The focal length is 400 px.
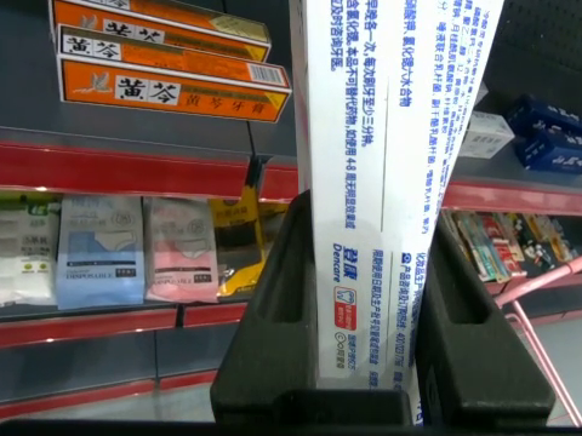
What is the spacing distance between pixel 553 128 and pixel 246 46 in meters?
0.524

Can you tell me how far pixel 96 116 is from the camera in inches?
13.44

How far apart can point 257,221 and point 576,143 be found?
1.868 feet

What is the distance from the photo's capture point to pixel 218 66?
0.364m

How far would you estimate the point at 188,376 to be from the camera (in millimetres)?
1025

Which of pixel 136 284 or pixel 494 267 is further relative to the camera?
pixel 494 267

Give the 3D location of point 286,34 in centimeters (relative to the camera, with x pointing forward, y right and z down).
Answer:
(52.1, -0.5, -23.8)

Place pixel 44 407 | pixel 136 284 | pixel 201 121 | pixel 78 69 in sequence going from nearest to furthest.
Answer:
pixel 78 69 < pixel 201 121 < pixel 136 284 < pixel 44 407

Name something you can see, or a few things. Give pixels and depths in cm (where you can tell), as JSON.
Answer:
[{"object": "shelf", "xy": [61, 164], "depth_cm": 32.4}, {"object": "tall white printed cardboard carton", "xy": [388, 182]}]

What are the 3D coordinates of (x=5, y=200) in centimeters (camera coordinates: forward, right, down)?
(68.5, -46.1, -2.8)

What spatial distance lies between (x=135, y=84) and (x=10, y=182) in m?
0.120

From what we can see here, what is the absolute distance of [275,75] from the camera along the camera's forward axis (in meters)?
0.385

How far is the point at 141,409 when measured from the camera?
1.005 metres

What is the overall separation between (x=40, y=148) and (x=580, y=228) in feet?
5.570

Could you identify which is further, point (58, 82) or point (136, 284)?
point (136, 284)

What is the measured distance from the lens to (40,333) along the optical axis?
2.098 feet

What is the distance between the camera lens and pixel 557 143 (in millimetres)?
560

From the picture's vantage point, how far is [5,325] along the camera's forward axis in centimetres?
61.2
